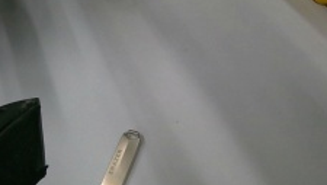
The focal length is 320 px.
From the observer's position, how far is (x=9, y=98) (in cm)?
22.8

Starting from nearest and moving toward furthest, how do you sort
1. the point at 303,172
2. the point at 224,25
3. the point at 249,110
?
1. the point at 303,172
2. the point at 249,110
3. the point at 224,25

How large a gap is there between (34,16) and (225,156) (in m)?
0.202

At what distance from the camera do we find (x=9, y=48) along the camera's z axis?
0.256 m

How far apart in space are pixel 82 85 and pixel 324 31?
0.596ft

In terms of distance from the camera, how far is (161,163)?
188 mm

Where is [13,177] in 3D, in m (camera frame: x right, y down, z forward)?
(-0.034, 0.019, 0.071)

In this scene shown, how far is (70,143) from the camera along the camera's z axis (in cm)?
20.2

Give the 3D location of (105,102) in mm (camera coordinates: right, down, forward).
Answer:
(-40, 7, 216)

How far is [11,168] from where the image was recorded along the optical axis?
0.070m

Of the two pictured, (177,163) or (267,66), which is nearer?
(177,163)

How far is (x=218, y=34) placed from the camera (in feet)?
0.787

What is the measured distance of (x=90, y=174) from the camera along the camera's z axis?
18.9 cm

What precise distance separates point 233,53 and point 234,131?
0.063 metres

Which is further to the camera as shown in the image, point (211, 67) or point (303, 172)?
point (211, 67)

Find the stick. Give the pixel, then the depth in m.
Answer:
(121,163), 0.189 m

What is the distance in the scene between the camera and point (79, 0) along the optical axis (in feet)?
0.918

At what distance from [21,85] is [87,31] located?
6.6 centimetres
